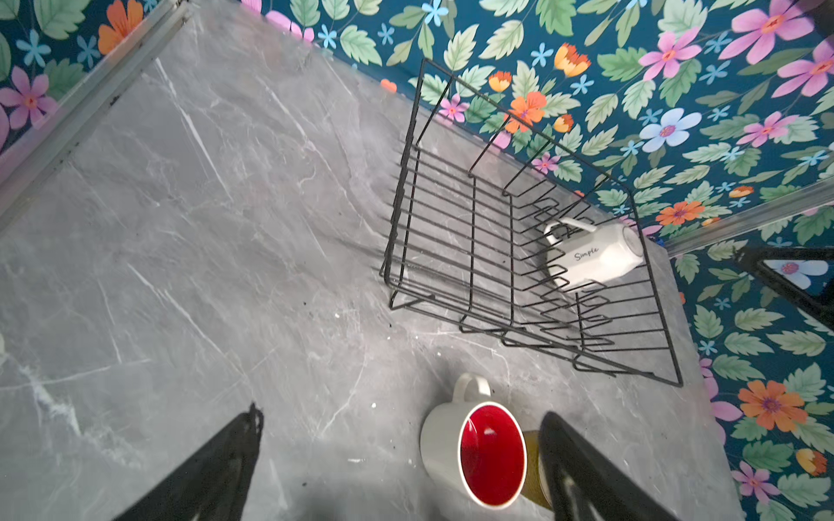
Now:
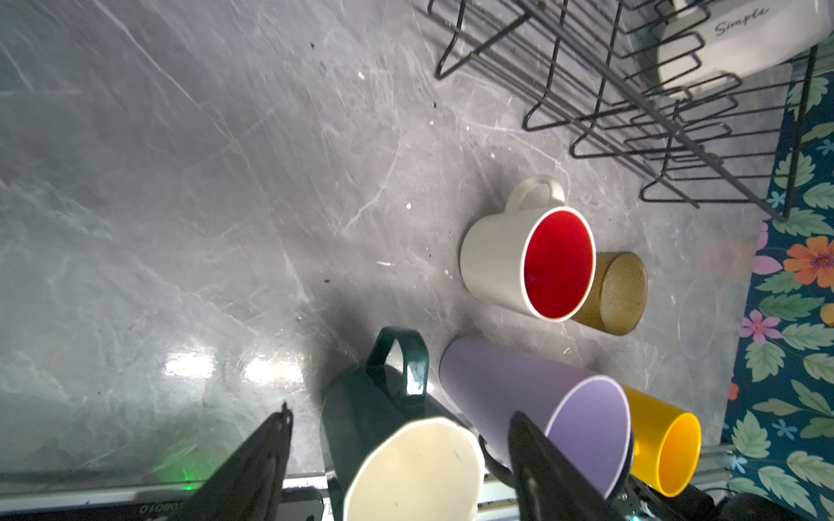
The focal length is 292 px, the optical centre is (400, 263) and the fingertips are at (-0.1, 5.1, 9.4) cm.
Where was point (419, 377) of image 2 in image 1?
out of view
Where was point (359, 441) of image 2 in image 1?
out of view
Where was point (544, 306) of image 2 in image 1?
[486, 494]
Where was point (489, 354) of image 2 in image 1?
out of view
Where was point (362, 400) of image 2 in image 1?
out of view
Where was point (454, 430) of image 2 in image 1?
out of view
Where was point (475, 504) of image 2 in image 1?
out of view
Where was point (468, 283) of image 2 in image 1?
[429, 471]
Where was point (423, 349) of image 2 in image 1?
out of view
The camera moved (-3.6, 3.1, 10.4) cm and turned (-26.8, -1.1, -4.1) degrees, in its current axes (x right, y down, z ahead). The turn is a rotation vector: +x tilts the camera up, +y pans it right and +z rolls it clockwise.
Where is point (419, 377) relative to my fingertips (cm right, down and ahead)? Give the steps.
Match in image 1: out of view, so can't triangulate
Estimated depth ≈ 16.3 cm
Right of the camera ≈ 1.1 cm
Down from the camera ≈ 5.9 cm
From the fingertips = (right, down, depth) - fingertips = (1.1, 5.9, 16.3) - (-0.1, 5.1, 9.4) = (1.2, 0.8, 6.9) cm
Is that point where the fingertips would close? no
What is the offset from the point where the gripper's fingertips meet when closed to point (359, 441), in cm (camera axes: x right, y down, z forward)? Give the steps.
Match in image 1: out of view, so can't triangulate
Estimated depth ≈ 15.1 cm
Right of the camera ≈ -2.1 cm
Down from the camera ≈ 8.6 cm
From the fingertips = (right, down, depth) - fingertips = (-2.1, 8.6, 15.1) - (-0.1, 5.1, 9.4) = (-2.0, 3.5, 5.7) cm
Is that point where the fingertips would close? no
